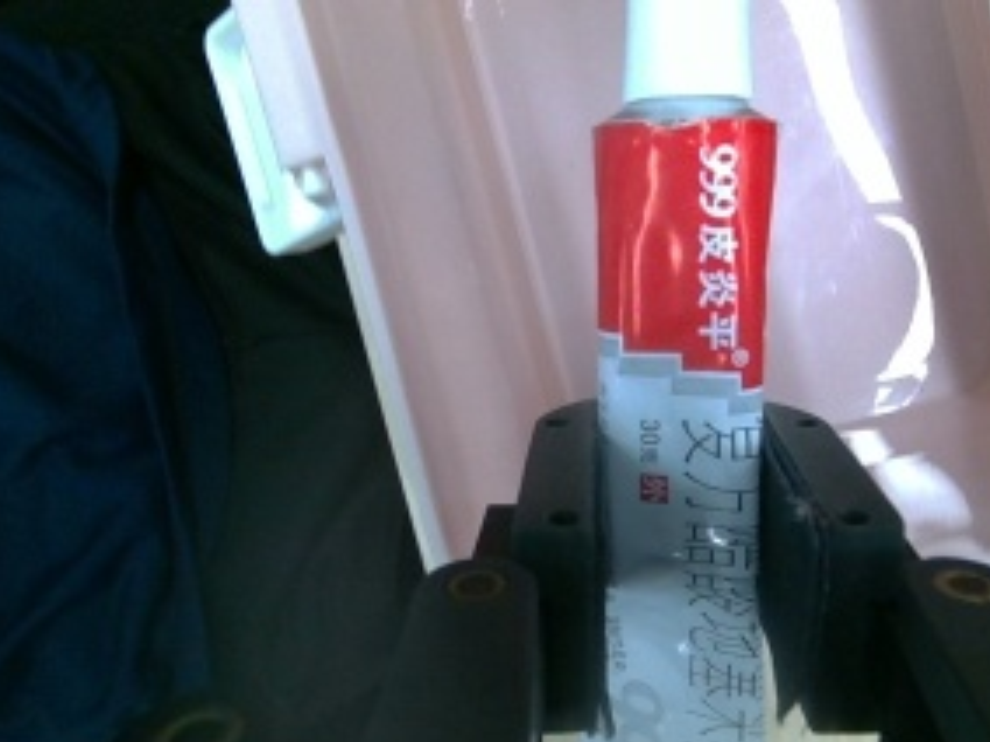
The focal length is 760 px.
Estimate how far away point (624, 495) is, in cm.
9.5
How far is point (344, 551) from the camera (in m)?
0.33
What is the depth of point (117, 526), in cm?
30.9
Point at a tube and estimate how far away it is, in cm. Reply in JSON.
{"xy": [683, 148], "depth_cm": 8.5}
